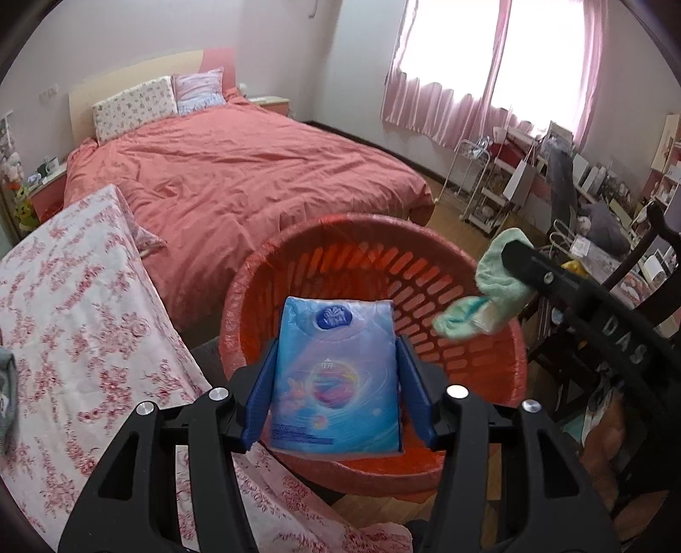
depth reading for the point at 383,210 - 90.3 cm
the point at 212,179 range from camera - 79.3 cm
point-to-point distance the point at 405,194–the point at 353,371 - 98.4 cm
more distant: the point at 547,264 or the point at 290,208 - The point at 290,208
estimated depth of the point at 539,125 - 126.0 cm
farthest of the point at 353,371 and the point at 405,194 - The point at 405,194
d(the point at 290,208, the point at 539,125) - 193.5 cm
